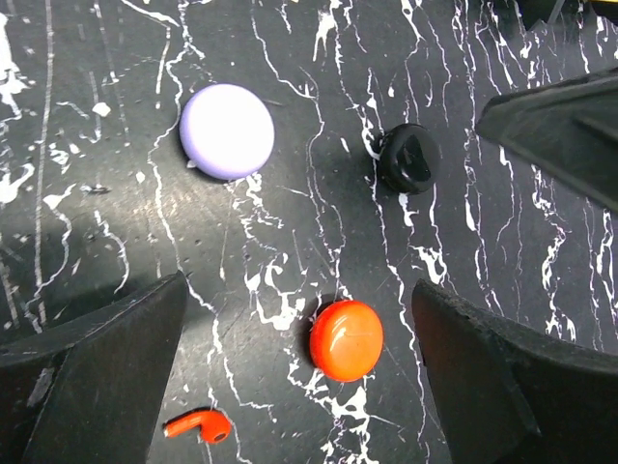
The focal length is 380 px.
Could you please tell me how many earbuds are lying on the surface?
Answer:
There is one earbud on the surface.
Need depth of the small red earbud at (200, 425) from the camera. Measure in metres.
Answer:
0.200
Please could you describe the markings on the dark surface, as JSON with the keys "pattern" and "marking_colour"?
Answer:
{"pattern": "marble-like veins and specks", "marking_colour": "white"}
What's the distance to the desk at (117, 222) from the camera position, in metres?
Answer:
0.184
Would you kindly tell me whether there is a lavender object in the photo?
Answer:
Yes, there is.
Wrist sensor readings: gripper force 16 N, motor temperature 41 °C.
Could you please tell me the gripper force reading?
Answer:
It is 16 N.
